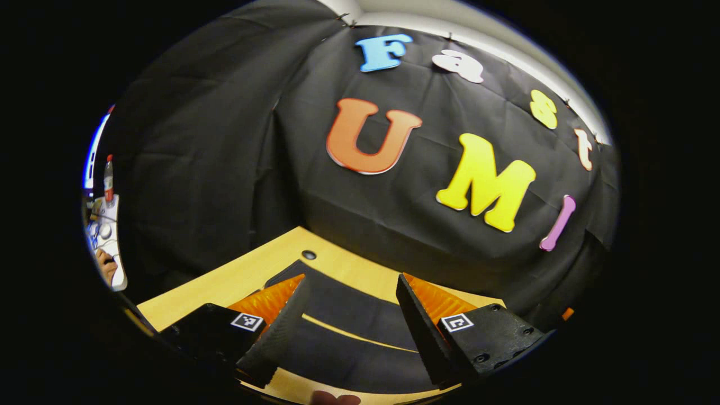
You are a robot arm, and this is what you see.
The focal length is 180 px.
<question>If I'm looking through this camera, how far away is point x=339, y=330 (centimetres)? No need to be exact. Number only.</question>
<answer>28</answer>
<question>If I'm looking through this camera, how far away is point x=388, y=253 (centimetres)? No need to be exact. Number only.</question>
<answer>63</answer>
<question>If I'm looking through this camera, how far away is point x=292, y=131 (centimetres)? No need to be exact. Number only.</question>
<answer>61</answer>
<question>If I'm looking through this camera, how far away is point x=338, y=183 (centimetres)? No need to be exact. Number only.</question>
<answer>62</answer>
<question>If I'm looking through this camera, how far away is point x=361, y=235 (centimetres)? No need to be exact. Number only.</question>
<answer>64</answer>
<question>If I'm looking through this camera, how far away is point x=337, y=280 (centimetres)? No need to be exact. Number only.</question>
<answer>46</answer>
